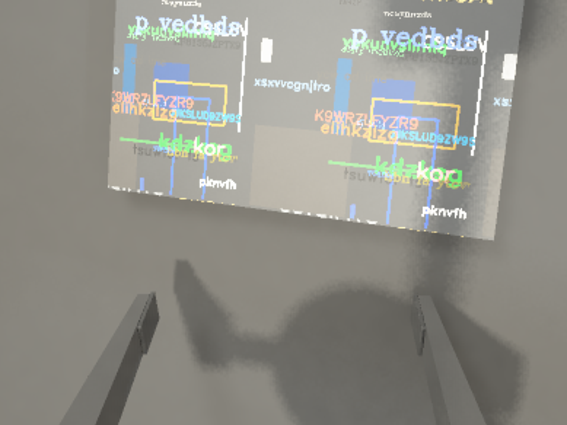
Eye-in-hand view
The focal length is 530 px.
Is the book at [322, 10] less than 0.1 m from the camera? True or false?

false

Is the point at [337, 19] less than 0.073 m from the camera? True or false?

false

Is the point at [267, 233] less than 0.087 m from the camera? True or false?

false

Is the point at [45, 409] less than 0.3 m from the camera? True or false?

true

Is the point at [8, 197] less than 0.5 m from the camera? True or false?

true

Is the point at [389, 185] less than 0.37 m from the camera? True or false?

true

